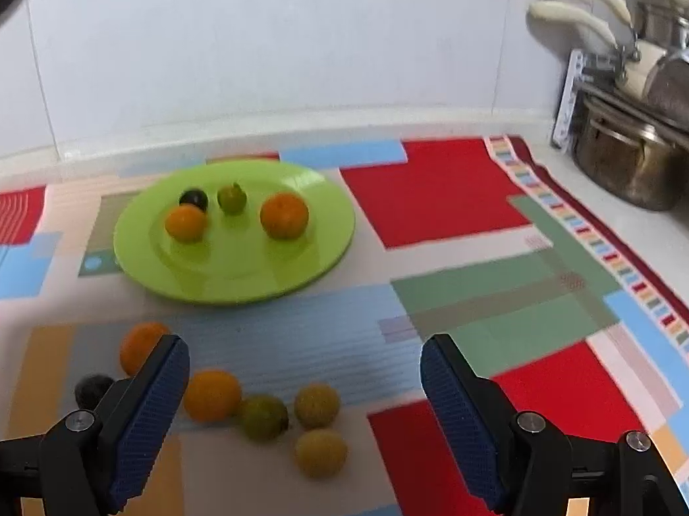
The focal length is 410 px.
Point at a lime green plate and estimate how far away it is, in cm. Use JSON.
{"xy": [234, 265], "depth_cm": 33.0}
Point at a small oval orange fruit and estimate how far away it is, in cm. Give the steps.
Location: (282, 214)
Edges: (259, 215), (308, 215)
Size in the image = 308 - 259 = 49 px
Physical size: about 4.2 cm
Distance = focal length * physical size / size in the image = 410 * 4.2 / 49 = 35.1 cm
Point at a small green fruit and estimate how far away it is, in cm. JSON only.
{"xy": [264, 414], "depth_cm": 20.2}
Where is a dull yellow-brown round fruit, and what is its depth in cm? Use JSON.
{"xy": [323, 449], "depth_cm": 18.6}
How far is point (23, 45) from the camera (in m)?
0.339
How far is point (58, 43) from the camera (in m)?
0.353
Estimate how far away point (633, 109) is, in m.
0.379
